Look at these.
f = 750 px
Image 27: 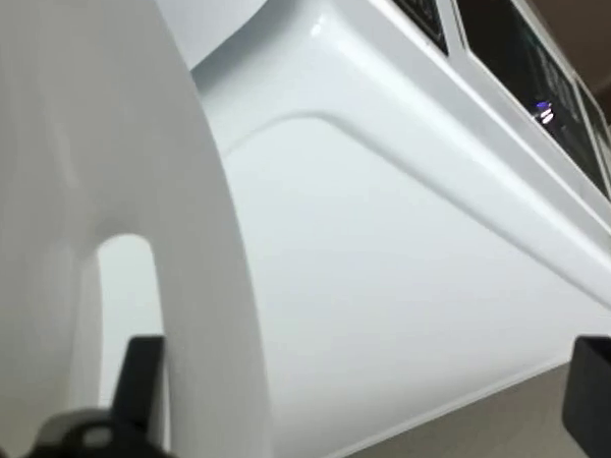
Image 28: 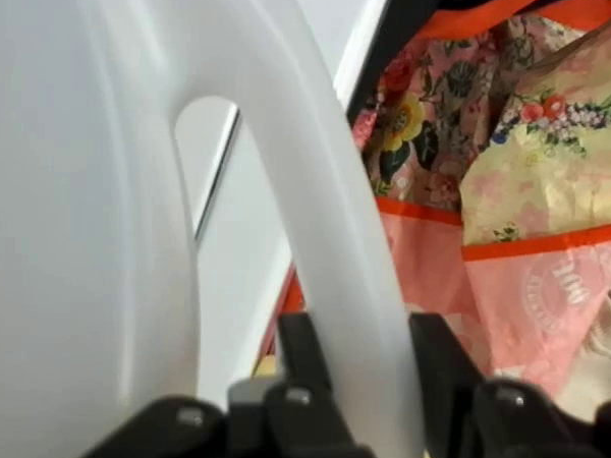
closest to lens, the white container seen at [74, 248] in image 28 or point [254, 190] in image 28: white container seen at [74, 248] in image 28
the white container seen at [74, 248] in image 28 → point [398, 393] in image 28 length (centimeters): 7.5
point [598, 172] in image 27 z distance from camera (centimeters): 72.9
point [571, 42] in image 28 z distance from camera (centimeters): 54.1
